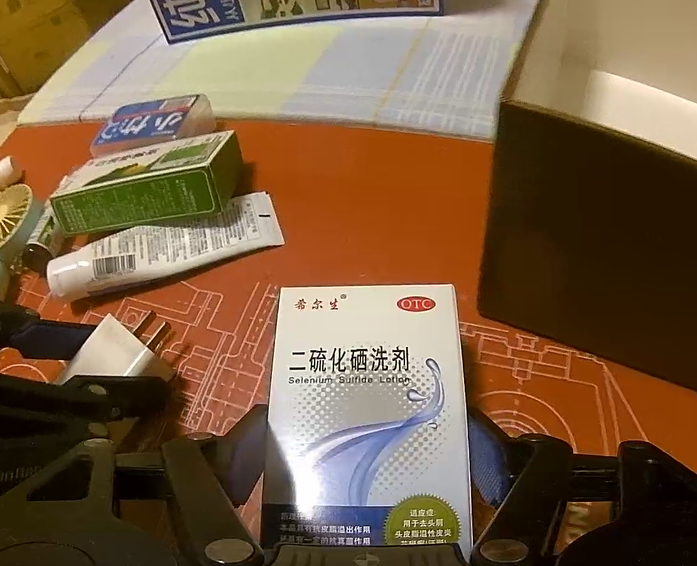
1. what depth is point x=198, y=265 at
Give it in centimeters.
24.6 centimeters
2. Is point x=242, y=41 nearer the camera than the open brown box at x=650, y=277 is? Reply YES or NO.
NO
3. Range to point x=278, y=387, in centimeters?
12.9 centimeters
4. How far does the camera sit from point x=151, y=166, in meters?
0.246 meters
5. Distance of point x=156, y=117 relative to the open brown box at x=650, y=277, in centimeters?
30.7 centimeters
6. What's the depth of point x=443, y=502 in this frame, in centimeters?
10.8 centimeters
